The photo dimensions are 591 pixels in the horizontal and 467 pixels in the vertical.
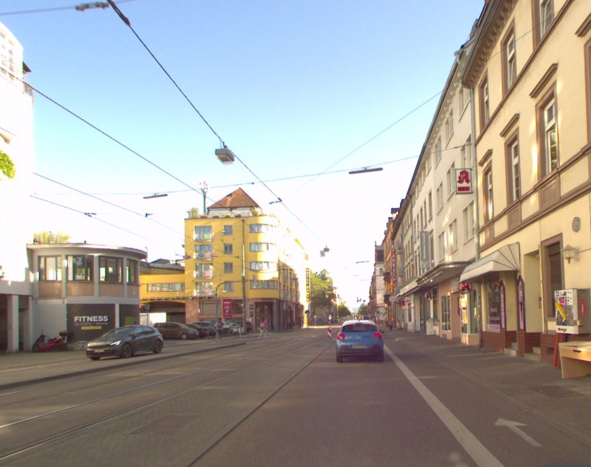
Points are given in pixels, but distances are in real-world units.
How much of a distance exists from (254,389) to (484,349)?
1101 cm

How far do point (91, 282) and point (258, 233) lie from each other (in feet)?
123

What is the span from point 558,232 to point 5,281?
95.4 ft

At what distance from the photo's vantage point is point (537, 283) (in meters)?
12.4

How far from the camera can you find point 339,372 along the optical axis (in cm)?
1191

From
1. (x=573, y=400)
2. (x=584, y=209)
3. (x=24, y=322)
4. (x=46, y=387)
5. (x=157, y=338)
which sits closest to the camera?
(x=573, y=400)

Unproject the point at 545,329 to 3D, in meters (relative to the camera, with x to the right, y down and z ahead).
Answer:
(7.61, 2.79, 12.05)

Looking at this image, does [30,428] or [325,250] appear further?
[325,250]

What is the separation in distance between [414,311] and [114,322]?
26729mm

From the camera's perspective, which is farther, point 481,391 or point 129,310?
point 129,310

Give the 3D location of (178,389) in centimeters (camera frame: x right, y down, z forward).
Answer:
(-284, 384, 1086)

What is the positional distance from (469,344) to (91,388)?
15.9 metres

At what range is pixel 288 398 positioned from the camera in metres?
8.17

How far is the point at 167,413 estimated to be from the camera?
7082 millimetres

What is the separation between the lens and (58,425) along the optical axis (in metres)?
7.36

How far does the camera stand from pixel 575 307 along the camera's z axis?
29.3 feet

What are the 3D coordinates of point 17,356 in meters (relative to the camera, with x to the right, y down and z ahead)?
(-15.85, 7.19, 27.03)

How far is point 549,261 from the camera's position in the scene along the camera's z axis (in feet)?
37.4

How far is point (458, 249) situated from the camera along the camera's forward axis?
22.1 meters

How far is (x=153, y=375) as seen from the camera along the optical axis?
46.6 feet

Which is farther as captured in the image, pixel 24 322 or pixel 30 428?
pixel 24 322

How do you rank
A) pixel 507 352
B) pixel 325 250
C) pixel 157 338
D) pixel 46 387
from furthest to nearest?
pixel 325 250 > pixel 157 338 > pixel 507 352 > pixel 46 387

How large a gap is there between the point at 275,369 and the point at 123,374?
558 centimetres
